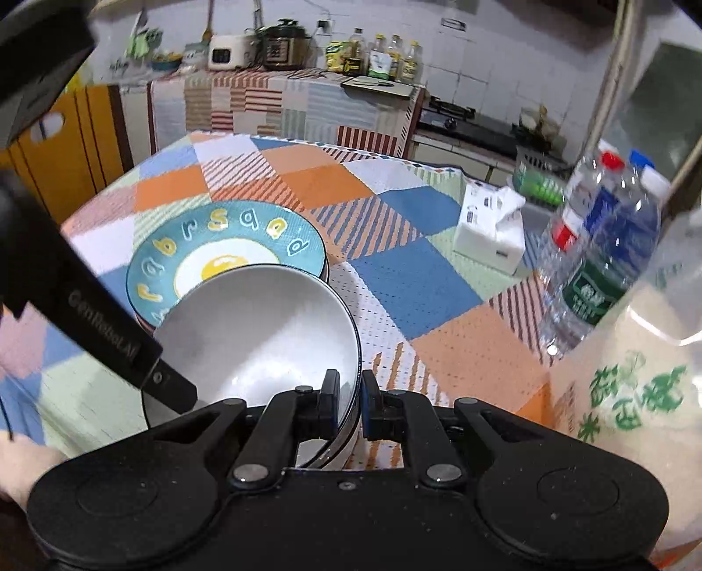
Q1. Distance of the point at x=306, y=91 from the lens in inches? Leave out the unit.
A1. 44.5

Q2. Distance of the bowl @ x=259, y=334 from the lens in inches? Leave out the unit.
A2. 7.2

Q3. Distance of the point at x=102, y=144 from the lens in inches? Leave out the unit.
A3. 21.1

